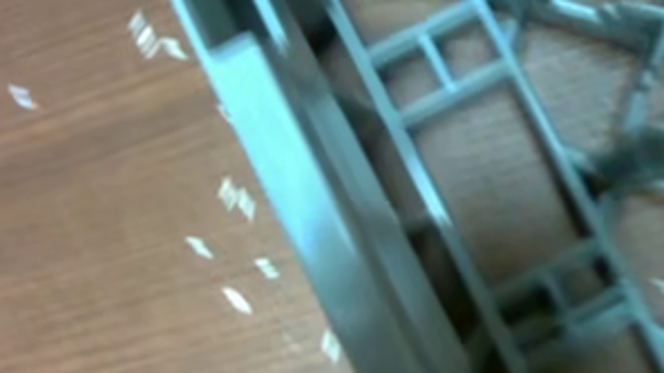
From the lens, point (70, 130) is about 23.9 cm away.
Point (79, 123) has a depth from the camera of 23.9 cm.
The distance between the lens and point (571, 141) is 20.1 cm.
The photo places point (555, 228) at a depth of 20.1 cm.
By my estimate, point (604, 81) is 19.9 cm from the camera.
